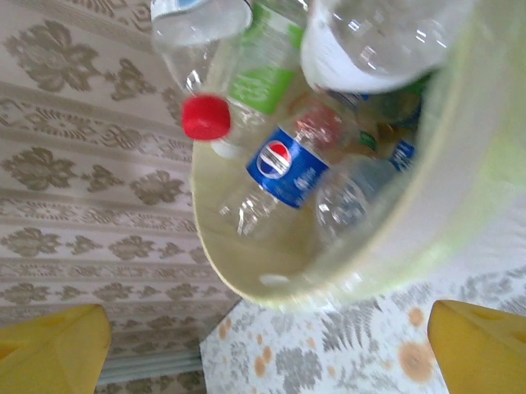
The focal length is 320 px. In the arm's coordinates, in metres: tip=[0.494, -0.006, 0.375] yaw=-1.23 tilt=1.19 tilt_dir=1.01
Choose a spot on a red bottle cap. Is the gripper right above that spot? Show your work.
Red bottle cap: at (205, 111)
Spot straight below the gripper: right of the image
Gap right in the image ≈ -0.074 m
Gap up in the image ≈ 0.121 m
Image right, in the arm's axes = (cos(yaw), sin(yaw)) = (cos(-1.23), sin(-1.23)) = (0.334, -0.942)
Image up, in the arm's axes = (-sin(yaw), cos(yaw)) = (0.942, 0.334)
Move = gap right × image right + gap up × image up = -0.074 × (0.334, -0.942) + 0.121 × (0.942, 0.334) = (0.089, 0.110) m
New position = tip + move = (0.494, -0.006) + (0.089, 0.110) = (0.583, 0.104) m
Distance to move = √(0.089² + 0.110²) = 0.141 m
Lined up (within 0.02 m)? 0.141 ≥ 0.02, so no
